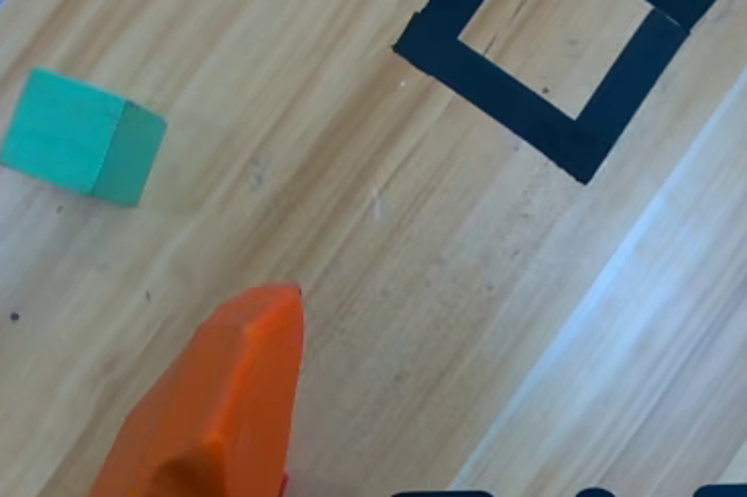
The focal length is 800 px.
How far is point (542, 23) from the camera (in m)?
0.349
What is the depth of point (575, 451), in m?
0.339
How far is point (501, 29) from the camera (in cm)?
34.8
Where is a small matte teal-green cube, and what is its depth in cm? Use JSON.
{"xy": [76, 137], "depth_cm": 30.5}
